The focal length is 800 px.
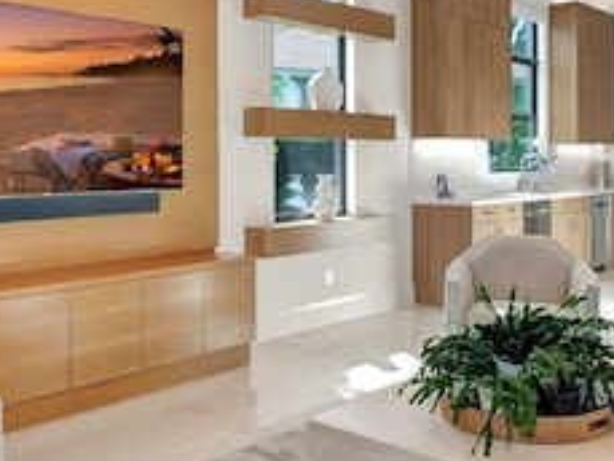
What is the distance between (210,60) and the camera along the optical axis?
16.4 feet

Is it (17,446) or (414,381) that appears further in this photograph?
(17,446)

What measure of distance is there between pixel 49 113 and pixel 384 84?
2.96m

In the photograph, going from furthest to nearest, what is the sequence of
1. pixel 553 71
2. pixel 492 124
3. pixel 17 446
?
pixel 553 71 > pixel 492 124 > pixel 17 446

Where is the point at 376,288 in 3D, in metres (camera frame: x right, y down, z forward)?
(0.57, 0.44, 6.42)

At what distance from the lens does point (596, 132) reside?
860cm

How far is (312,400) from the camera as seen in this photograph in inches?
164

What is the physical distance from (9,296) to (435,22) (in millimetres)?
4135

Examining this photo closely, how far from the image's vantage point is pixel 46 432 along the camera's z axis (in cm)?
383

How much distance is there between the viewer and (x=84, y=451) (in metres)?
3.57

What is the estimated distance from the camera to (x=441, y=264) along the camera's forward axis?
6.50 m

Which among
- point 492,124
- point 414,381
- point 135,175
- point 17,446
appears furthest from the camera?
point 492,124

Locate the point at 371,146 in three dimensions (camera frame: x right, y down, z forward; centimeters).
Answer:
(52, -68, 628)

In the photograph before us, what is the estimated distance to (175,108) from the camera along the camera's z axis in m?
4.79

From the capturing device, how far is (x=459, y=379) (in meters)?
2.37

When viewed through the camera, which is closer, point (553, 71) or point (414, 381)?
point (414, 381)

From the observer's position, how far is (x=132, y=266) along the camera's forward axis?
4.44 m

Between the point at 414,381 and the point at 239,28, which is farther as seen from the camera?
the point at 239,28

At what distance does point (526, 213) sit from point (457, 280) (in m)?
3.14

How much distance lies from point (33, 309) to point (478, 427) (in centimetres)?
228

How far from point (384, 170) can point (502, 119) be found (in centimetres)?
151

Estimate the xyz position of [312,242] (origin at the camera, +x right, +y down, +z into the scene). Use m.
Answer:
(0.05, 0.07, 5.54)

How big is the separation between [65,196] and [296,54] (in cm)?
217
